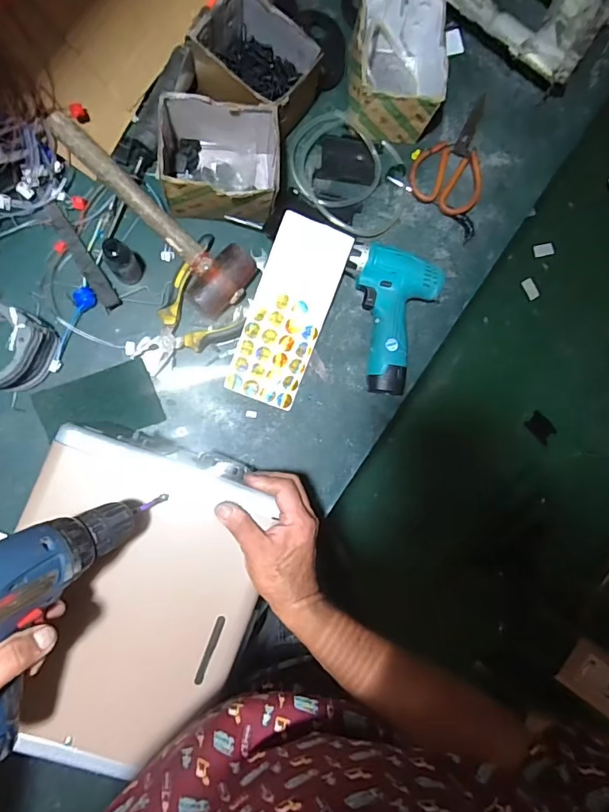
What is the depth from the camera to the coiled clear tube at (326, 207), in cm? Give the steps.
Edges: (300, 128), (396, 224)
True size across the line of sight ~ 19.0 cm
Size in pixels = sqrt((396 - 300)**2 + (224 - 128)**2) = 136 px
Focal length ~ 460 px
Distance from the camera = focal length * true size / size in pixels = 460 * 19.0 / 136 = 64.3 cm
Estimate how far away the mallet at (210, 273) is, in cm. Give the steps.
Edges: (56, 111), (225, 311)
True size across the line of sight ~ 32.7 cm
Size in pixels = sqrt((225 - 56)**2 + (311 - 111)**2) = 262 px
Distance from the camera = focal length * true size / size in pixels = 460 * 32.7 / 262 = 57.4 cm
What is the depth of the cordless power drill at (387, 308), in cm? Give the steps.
Edges: (394, 248), (394, 395)
True size across the line of sight ~ 20.5 cm
Size in pixels = 395 - 248 = 147 px
Distance from the camera = focal length * true size / size in pixels = 460 * 20.5 / 147 = 64.1 cm
